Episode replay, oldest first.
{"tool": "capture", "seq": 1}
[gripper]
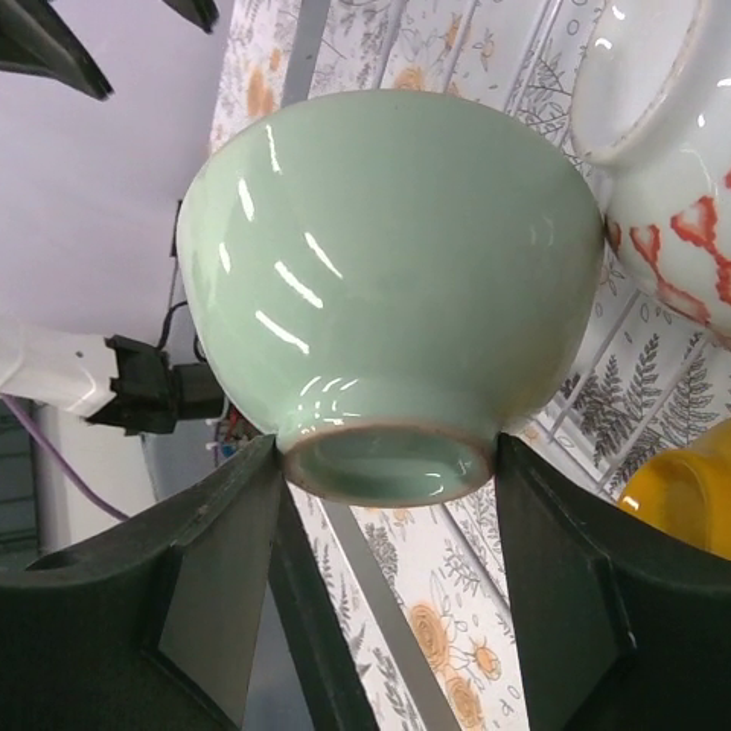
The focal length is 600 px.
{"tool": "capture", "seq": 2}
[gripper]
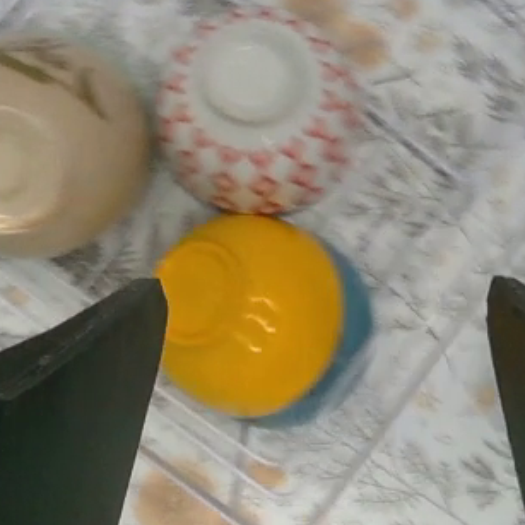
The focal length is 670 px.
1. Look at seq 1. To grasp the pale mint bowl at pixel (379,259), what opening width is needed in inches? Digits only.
3.9
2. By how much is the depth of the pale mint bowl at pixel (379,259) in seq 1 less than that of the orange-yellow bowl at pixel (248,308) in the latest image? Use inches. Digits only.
8.1
